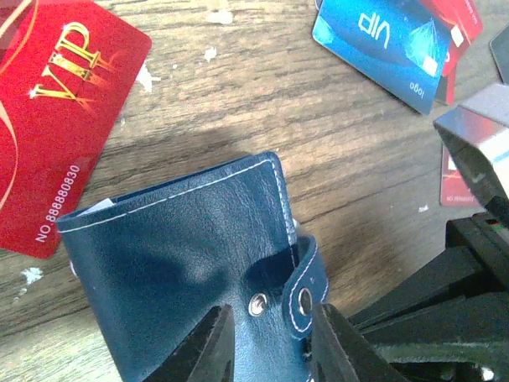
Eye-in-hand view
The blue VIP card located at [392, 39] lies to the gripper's right.
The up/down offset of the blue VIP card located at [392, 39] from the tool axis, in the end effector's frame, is 0.078 m up.
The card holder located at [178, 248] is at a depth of 0.104 m.
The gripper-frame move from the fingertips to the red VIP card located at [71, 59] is 0.067 m left, 0.070 m up and 0.047 m forward.
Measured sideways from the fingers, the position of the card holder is 0.030 m left.
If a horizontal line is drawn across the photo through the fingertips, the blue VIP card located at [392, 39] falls above it.
